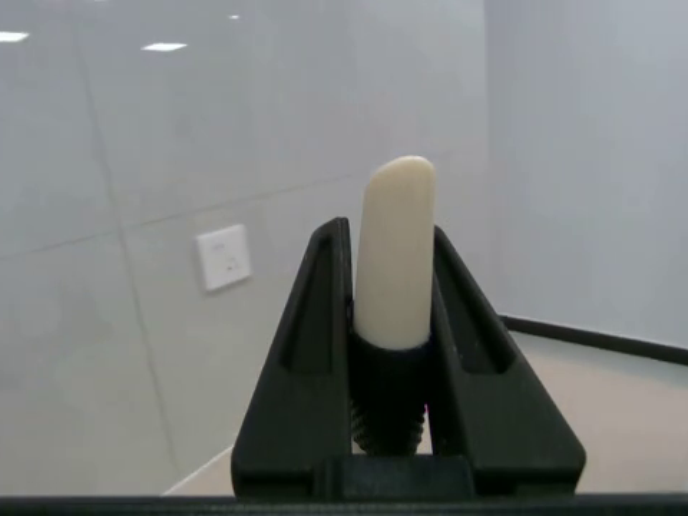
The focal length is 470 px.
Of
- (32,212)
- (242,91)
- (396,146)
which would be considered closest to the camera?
(32,212)

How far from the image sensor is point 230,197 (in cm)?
59.2

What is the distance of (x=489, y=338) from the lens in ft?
0.28

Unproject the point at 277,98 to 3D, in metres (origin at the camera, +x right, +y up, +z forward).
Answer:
(-0.090, 0.215, 0.634)

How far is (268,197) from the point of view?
0.64 metres

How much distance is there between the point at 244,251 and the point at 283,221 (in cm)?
7.8

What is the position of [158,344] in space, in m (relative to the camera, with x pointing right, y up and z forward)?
(-0.215, -0.101, 0.542)

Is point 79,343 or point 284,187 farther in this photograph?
point 284,187

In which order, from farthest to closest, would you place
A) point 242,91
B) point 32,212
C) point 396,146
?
point 396,146 → point 242,91 → point 32,212

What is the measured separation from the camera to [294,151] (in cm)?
66.7

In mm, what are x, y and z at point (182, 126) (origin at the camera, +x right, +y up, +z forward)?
(-183, 148, 532)

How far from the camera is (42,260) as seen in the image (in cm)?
44.0

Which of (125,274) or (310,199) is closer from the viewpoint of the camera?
(125,274)

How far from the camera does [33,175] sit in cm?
42.6

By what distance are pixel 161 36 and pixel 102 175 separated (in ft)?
0.53

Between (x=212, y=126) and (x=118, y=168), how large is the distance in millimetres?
127

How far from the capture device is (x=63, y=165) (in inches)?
17.46

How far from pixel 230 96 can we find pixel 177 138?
9.2 cm

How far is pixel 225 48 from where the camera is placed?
1.846ft

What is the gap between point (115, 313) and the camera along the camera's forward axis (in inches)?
19.62

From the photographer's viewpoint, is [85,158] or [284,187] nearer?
[85,158]

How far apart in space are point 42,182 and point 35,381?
0.624ft

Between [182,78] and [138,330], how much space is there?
0.939 feet
